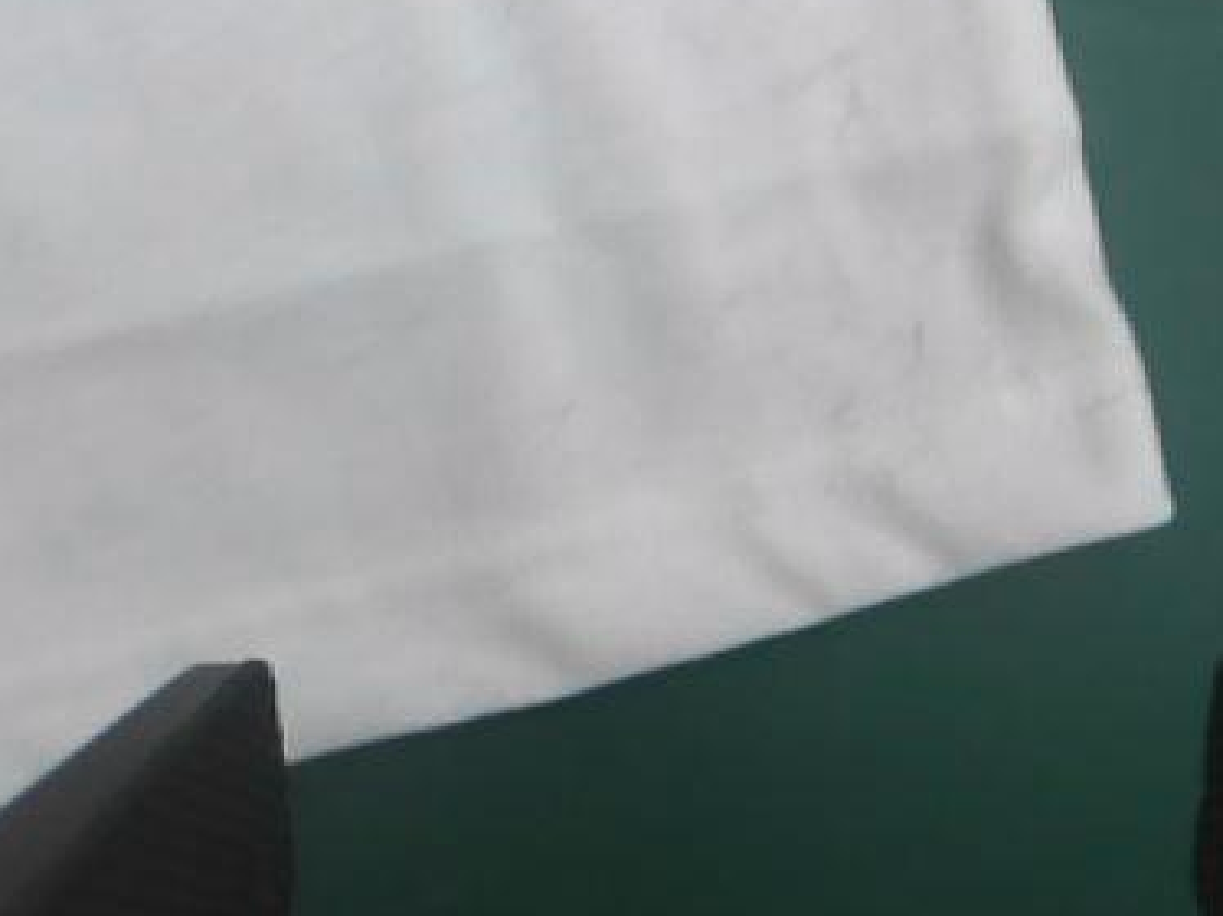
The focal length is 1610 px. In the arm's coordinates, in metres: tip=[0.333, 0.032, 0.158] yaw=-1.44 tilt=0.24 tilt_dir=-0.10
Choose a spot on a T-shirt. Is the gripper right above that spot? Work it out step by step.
T-shirt: at (380, 165)
Where the gripper would land: (688, 518)
Gap right in the picture ~ -0.038 m
Gap up in the picture ~ 0.044 m
Picture right, in the arm's axes = (cos(yaw), sin(yaw)) = (cos(-1.44), sin(-1.44)) = (0.130, -0.991)
Picture up, in the arm's axes = (-sin(yaw), cos(yaw)) = (0.991, 0.130)
Move = gap right * picture right + gap up * picture up = -0.038 * (0.130, -0.991) + 0.044 * (0.991, 0.130) = (0.039, 0.043) m
Target = tip + move = (0.333, 0.032) + (0.039, 0.043) = (0.372, 0.075) m
Distance to move = sqrt(0.039**2 + 0.043**2) = 0.058 m
Lined up (within 0.02 m)? 0.058 >= 0.02, so no
